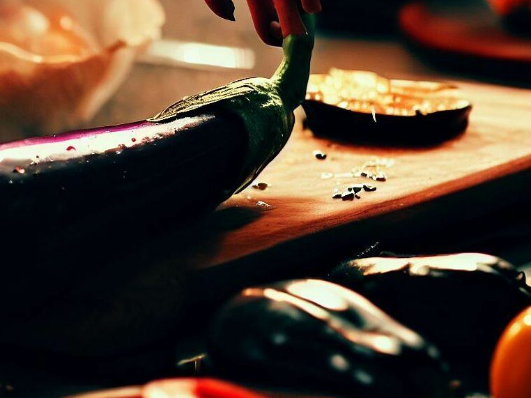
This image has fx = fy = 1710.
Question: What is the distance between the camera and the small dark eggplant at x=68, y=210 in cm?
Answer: 77

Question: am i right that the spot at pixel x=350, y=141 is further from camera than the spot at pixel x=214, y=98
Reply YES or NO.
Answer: YES

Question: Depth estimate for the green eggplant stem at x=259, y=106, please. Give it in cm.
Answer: 86

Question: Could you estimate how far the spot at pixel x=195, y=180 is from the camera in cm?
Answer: 83

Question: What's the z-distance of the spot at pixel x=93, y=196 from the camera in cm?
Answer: 78

